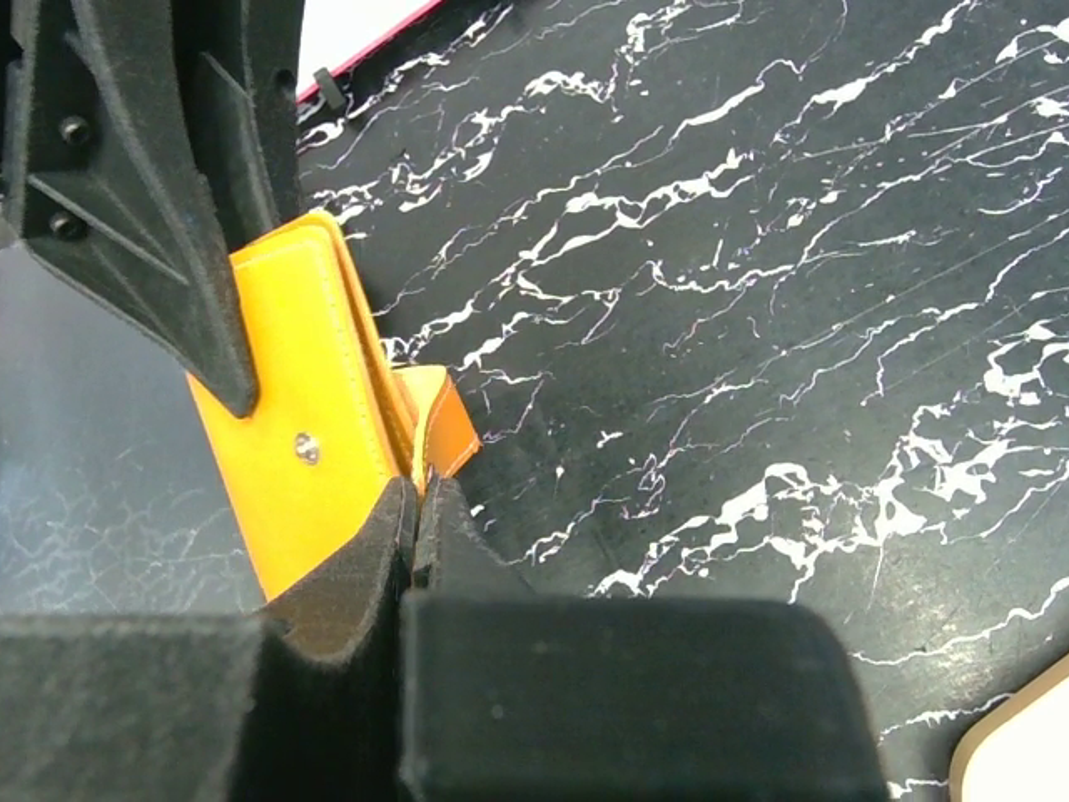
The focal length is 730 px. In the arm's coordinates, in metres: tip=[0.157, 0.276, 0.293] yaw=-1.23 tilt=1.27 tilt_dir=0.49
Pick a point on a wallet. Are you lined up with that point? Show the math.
Wallet: pixel (353, 425)
Where the gripper would land if it went straight down: (661, 605)
Gap right in the image ≈ -0.022 m
Gap up in the image ≈ 0.021 m
Image right, in the arm's axes = (cos(yaw), sin(yaw)) = (cos(-1.23), sin(-1.23)) = (0.334, -0.942)
Image up, in the arm's axes = (-sin(yaw), cos(yaw)) = (0.942, 0.334)
Move = gap right × image right + gap up × image up = -0.022 × (0.334, -0.942) + 0.021 × (0.942, 0.334) = (0.012, 0.028) m
Goal = tip + move = (0.157, 0.276) + (0.012, 0.028) = (0.169, 0.304) m
Length of the move = √(0.012² + 0.028²) = 0.030 m
Lined up (within 0.02 m)? 0.030 ≥ 0.02, so no
